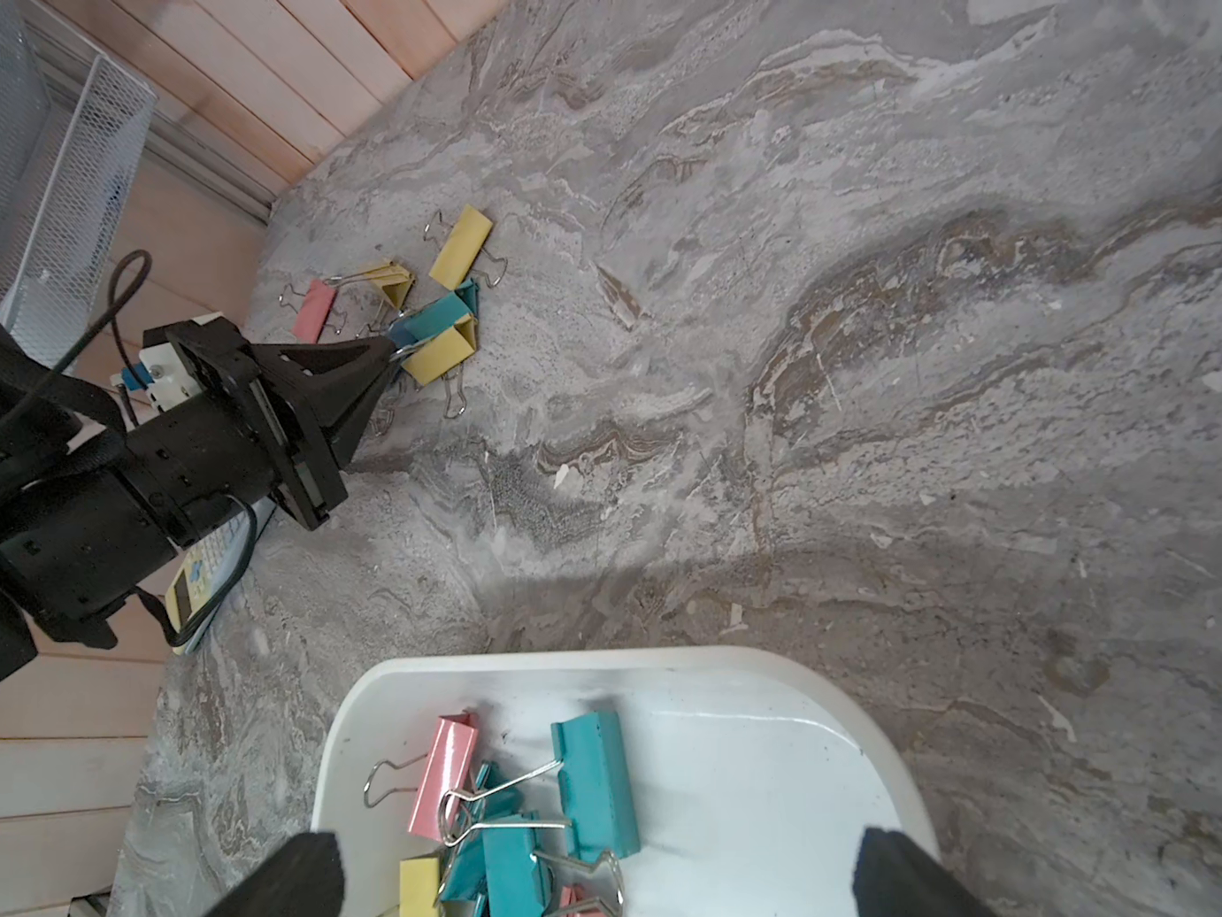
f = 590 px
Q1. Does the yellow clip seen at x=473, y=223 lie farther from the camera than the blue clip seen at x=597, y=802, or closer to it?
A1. farther

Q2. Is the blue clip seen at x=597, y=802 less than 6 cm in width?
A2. Yes

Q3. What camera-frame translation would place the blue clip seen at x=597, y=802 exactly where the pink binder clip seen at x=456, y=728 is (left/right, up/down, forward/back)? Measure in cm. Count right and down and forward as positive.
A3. [-6.7, -1.1, 5.0]

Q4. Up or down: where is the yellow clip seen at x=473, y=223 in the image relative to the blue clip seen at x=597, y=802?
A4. up

